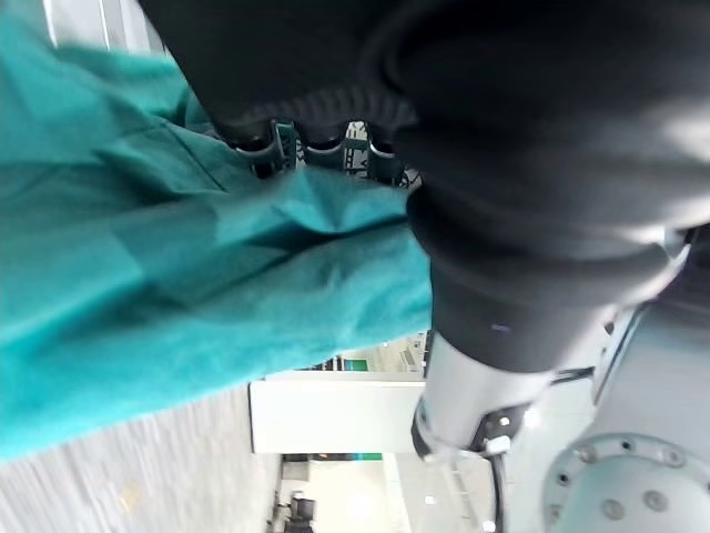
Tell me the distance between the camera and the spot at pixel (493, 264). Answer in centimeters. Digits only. 7.6
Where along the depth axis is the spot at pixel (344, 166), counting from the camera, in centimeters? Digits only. 16.0
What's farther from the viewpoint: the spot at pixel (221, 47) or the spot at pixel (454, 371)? spot at pixel (454, 371)
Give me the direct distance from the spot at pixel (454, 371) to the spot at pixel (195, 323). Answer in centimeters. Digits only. 10.6
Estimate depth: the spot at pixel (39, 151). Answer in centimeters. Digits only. 14.7
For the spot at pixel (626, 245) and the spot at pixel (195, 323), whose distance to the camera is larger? spot at pixel (195, 323)
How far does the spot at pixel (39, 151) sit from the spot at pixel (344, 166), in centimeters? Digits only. 12.9
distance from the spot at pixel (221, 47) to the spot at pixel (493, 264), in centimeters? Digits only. 7.1
